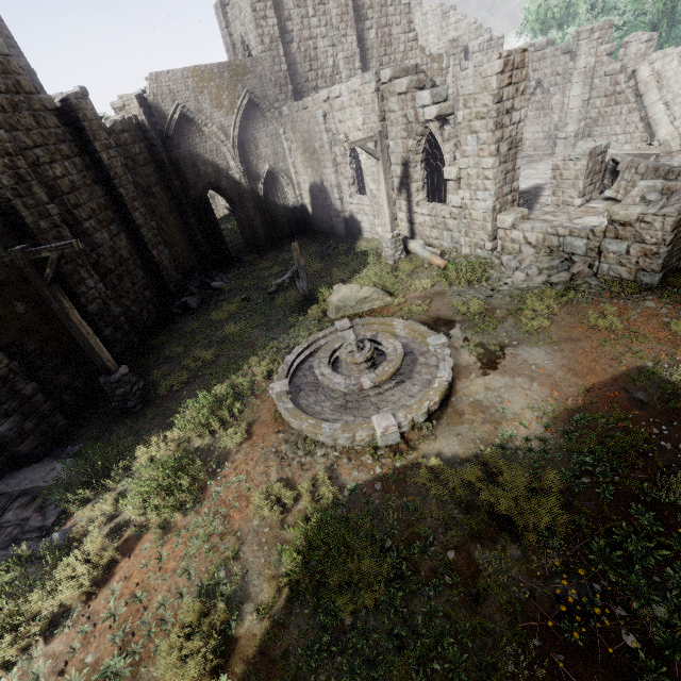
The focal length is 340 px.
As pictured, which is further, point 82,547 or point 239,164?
point 239,164

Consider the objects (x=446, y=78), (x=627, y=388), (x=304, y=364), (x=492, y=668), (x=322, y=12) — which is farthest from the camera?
(x=446, y=78)

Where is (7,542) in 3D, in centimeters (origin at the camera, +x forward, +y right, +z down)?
(664, -649, 393)

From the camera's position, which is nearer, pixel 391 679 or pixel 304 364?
pixel 391 679

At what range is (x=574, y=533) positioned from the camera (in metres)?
4.61

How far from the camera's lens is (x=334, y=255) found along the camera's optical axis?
17000 millimetres

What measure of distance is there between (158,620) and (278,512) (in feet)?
6.92

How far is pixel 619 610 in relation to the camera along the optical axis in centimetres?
388

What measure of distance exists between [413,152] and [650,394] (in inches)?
449

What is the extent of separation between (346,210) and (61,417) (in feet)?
52.6

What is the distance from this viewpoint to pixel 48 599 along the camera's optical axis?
17.8 ft

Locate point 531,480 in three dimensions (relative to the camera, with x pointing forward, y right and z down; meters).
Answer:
(5.30, 2.97, 2.18)

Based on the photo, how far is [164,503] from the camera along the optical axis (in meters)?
6.56

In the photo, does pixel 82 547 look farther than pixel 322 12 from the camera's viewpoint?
No

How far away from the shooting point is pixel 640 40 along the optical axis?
20.0 meters

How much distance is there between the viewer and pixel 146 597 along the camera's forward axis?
17.2 feet

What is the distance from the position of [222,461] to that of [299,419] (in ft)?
6.36

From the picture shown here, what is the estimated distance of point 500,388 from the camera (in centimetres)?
691

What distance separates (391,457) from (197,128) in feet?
66.9

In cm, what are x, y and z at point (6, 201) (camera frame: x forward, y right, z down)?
(924, -905, -377)

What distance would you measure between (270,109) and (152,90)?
634cm

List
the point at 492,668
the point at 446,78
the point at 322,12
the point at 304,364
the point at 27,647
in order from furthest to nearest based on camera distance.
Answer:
the point at 446,78 > the point at 322,12 > the point at 304,364 > the point at 27,647 > the point at 492,668

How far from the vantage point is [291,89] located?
20344 mm
